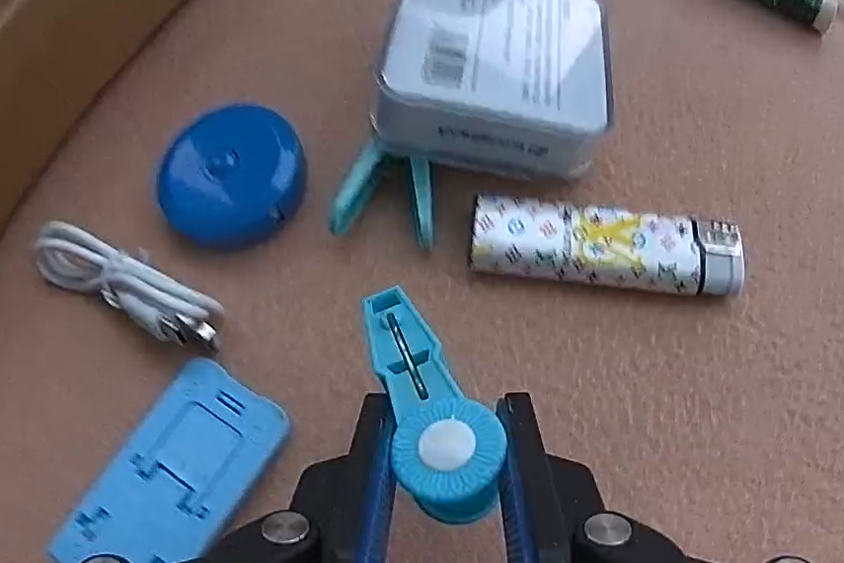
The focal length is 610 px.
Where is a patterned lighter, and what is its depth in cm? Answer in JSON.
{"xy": [604, 247], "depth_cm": 17.0}
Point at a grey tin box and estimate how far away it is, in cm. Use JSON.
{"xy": [496, 74], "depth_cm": 17.0}
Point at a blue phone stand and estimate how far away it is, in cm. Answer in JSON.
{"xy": [171, 469], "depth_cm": 14.7}
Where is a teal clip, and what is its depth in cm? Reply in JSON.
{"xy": [357, 189], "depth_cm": 17.7}
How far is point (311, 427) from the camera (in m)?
0.16
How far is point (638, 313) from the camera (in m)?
0.17
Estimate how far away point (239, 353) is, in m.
0.17
